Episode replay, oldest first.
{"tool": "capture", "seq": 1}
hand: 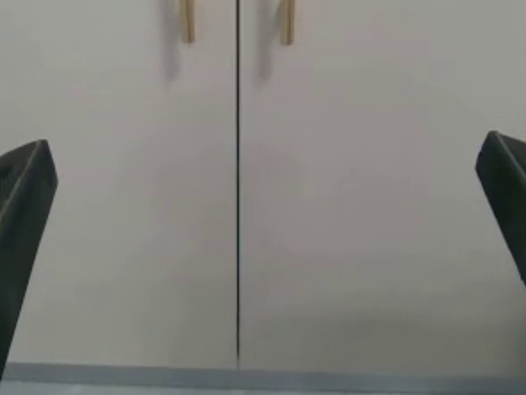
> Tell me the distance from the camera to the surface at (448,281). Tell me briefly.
668 mm, roughly.
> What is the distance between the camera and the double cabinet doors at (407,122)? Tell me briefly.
547 mm from the camera.
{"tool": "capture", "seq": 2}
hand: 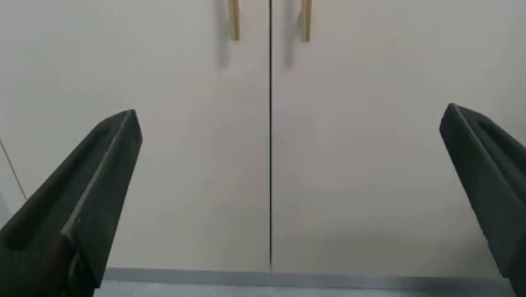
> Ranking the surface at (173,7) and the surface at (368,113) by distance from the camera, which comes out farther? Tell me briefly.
The surface at (368,113) lies farther out.
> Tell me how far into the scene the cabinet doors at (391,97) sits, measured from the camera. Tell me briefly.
Approximately 537 mm.
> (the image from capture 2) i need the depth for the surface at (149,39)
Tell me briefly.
501 mm.
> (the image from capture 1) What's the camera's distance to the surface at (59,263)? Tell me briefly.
That's 640 mm.
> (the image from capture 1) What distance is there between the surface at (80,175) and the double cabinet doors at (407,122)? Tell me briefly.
Close to 324 mm.
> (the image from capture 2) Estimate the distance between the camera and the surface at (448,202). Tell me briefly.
About 642 mm.
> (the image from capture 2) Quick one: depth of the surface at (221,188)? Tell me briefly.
Depth: 639 mm.
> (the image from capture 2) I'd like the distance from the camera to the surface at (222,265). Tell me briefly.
Around 750 mm.
